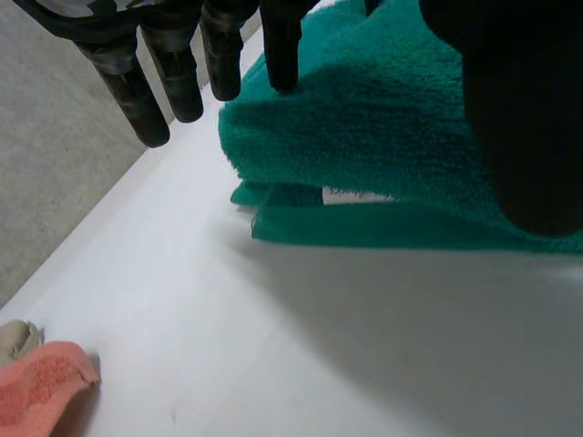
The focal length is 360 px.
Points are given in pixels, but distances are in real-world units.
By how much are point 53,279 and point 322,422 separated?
0.450 metres

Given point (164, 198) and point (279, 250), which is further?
point (164, 198)

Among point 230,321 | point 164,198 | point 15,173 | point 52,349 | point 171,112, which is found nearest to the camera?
point 230,321

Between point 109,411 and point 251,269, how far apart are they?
0.355 feet

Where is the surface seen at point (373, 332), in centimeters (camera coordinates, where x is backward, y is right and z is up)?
(-13.2, 3.0, -4.1)

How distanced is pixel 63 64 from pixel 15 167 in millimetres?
170

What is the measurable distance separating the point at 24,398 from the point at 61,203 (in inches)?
16.72

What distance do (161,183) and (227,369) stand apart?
0.957 feet

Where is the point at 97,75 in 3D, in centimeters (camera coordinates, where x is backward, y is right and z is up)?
(-55.8, -30.7, 23.1)

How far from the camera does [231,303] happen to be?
0.616 ft

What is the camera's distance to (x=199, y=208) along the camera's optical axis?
289 millimetres

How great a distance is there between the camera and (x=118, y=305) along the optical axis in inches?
10.51

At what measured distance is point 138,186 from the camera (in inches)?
18.43

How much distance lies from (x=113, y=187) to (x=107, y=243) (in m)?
0.235

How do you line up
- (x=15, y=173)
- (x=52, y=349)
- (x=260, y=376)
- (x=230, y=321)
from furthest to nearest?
(x=15, y=173)
(x=52, y=349)
(x=230, y=321)
(x=260, y=376)

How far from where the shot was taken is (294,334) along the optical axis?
0.152 m

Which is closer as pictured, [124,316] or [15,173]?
[124,316]

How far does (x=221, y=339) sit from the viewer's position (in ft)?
0.576

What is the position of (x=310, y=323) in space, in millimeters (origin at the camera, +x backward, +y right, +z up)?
(-150, 7, -43)

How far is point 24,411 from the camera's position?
21.1 cm

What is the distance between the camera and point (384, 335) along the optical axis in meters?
0.129

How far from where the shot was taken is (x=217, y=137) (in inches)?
15.13

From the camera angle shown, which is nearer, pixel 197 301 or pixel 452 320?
pixel 452 320
